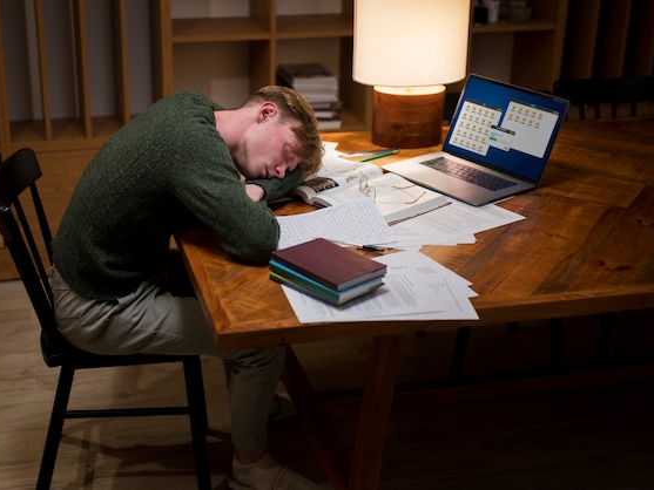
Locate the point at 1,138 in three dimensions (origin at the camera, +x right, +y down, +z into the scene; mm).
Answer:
(-1267, -414, 3639)

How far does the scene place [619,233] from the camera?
2.24m

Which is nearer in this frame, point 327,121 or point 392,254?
point 392,254

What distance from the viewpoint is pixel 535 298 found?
1888 mm

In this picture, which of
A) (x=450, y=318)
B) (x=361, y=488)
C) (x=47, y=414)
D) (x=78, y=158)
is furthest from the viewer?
(x=78, y=158)

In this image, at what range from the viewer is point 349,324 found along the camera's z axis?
1.77 m

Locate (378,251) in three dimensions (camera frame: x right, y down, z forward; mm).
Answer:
(116, 15, 2107)

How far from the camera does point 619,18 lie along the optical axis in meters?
4.36

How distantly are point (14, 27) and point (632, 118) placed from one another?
2.49 meters

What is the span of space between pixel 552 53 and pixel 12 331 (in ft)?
8.61

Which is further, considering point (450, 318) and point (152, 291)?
point (152, 291)

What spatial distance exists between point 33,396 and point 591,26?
9.60ft

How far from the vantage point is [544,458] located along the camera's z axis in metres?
2.73

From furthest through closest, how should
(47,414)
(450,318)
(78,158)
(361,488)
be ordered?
(78,158), (47,414), (361,488), (450,318)

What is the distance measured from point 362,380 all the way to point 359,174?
81 cm

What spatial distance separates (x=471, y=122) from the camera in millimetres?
2792

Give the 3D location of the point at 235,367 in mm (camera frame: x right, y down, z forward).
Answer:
(-224, 300, 2289)

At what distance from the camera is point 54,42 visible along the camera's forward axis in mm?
3982

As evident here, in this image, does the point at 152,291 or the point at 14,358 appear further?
the point at 14,358

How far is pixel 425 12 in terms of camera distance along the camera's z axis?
271 centimetres

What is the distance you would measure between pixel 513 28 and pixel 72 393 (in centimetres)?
249

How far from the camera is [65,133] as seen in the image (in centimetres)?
383

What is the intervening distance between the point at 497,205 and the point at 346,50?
6.80 feet
